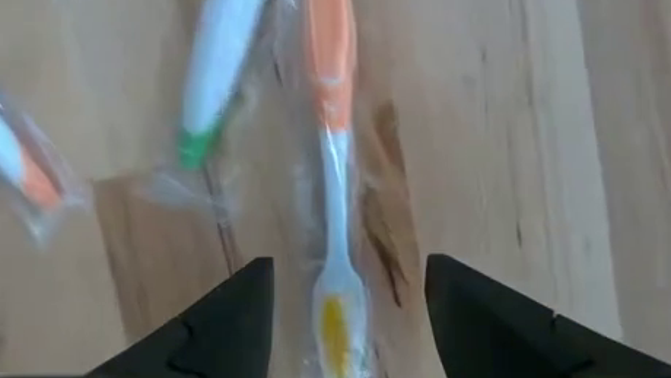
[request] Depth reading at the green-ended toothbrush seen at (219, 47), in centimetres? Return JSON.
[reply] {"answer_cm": 11.7}
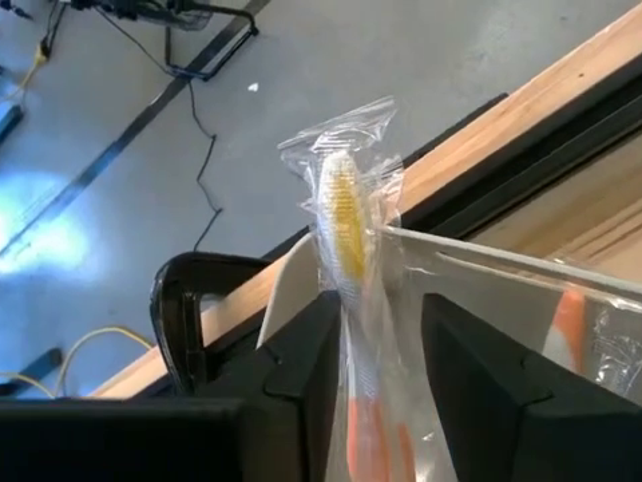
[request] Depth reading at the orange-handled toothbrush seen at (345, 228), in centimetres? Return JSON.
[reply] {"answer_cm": 10.9}
